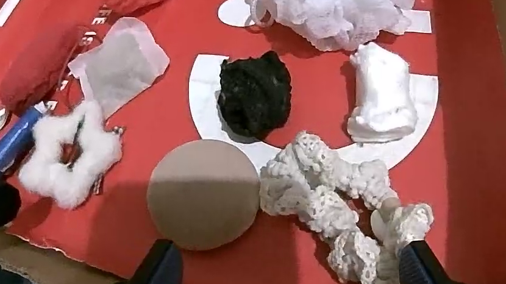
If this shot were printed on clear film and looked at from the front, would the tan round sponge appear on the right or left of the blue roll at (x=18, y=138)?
Right.
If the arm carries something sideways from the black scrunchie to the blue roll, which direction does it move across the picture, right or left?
Left.
